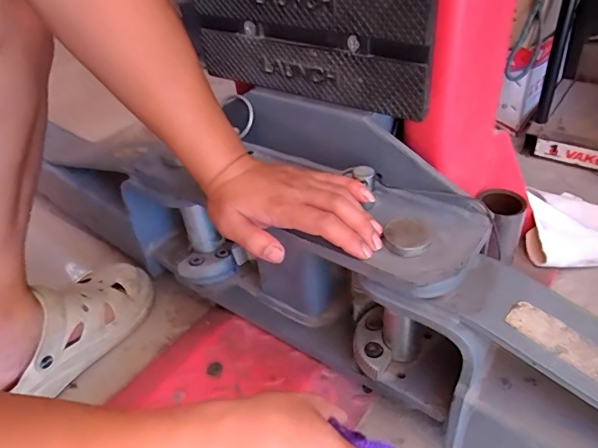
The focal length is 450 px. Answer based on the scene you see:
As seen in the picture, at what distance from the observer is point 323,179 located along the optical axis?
431mm

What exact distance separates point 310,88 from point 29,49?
0.297 metres

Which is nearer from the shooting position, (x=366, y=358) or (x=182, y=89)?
(x=182, y=89)

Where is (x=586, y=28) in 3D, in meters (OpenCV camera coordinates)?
(0.687, -0.468, 1.046)

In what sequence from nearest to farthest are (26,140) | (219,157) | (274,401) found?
(274,401), (219,157), (26,140)

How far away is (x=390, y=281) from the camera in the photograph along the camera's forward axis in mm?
381

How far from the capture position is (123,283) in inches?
25.74

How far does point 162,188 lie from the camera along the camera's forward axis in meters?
0.541

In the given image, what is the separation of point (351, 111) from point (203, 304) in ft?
1.286

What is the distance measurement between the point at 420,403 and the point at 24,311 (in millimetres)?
444

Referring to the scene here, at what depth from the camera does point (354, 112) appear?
0.441 metres

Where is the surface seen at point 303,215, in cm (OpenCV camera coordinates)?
(0.4, -0.7, 39.5)

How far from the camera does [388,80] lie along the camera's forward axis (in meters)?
0.399

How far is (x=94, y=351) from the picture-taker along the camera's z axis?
0.590 metres

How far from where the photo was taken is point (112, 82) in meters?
0.382

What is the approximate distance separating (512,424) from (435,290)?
0.134 meters

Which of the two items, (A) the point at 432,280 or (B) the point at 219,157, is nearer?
(A) the point at 432,280

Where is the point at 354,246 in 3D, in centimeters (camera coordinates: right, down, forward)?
(4.8, 1.9, 38.7)

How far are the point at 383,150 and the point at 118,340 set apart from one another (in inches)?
16.83

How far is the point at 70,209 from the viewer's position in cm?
82.0

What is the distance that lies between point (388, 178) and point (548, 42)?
2.166ft

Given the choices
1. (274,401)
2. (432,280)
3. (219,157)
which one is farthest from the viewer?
(219,157)
